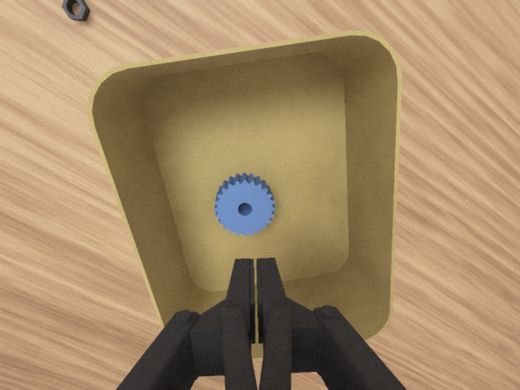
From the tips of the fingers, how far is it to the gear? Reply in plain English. The gap between the jaw tips and the gear is about 4.1 inches.
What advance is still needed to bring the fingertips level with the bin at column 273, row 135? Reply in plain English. To be level with the bin, the gripper must still advance 4.8 inches.
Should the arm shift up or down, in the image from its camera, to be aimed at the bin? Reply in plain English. Aiming the end effector at the bin requires, in the camera image, a move up.
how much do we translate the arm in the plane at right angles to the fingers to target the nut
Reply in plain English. Aligning the claw with the nut in the end effector's frame takes 4.6 inches left and 4.7 inches up.
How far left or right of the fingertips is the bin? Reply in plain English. Compared with the fingertips, the bin sits off to the side by 0.6 inches right.
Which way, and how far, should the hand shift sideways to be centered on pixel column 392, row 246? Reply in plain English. Laterally, pixel column 392, row 246 lies away from the gripper tips by 3.3 inches right.
